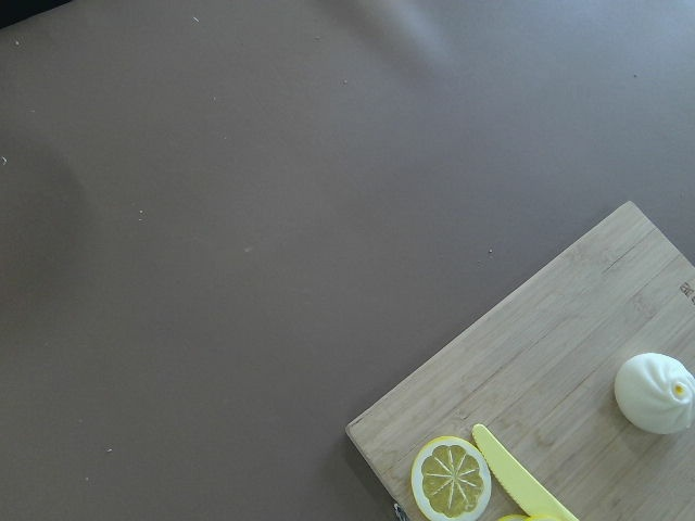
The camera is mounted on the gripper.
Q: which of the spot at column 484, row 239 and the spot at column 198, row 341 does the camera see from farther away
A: the spot at column 484, row 239
